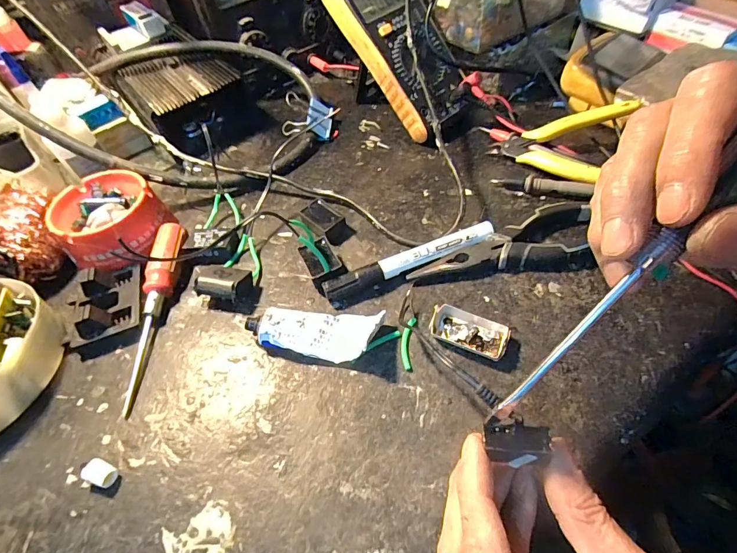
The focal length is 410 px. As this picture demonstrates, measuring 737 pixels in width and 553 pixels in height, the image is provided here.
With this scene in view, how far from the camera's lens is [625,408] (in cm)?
23.9

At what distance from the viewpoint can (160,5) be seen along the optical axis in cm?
50.8

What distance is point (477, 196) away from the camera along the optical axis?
359 millimetres

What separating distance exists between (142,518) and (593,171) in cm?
39.3

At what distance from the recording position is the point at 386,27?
38.4 cm

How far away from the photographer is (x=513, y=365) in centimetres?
25.8

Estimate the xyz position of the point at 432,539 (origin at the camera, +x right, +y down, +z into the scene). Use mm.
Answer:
(33, 134, 204)

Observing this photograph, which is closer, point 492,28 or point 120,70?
point 492,28

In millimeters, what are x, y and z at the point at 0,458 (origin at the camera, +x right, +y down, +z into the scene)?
(-227, 112, 249)

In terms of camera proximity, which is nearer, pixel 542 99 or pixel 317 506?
pixel 317 506

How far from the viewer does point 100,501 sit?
0.23 metres

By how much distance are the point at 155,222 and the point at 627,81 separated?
433 mm

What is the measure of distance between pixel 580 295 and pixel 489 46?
10.69 inches

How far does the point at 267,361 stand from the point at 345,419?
0.221ft

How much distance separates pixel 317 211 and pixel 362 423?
0.18m

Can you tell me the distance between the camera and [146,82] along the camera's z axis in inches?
16.79

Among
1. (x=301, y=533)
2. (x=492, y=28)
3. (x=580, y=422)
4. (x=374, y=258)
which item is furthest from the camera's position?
(x=492, y=28)

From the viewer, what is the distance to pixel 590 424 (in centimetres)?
23.3

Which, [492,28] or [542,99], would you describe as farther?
[542,99]

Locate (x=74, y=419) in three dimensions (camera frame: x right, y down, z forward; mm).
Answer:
(-190, 92, 262)

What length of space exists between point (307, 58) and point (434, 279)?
14.81 inches

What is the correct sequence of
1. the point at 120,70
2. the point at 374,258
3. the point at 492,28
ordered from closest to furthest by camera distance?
the point at 374,258
the point at 492,28
the point at 120,70

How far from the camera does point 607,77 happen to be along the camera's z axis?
0.38 meters
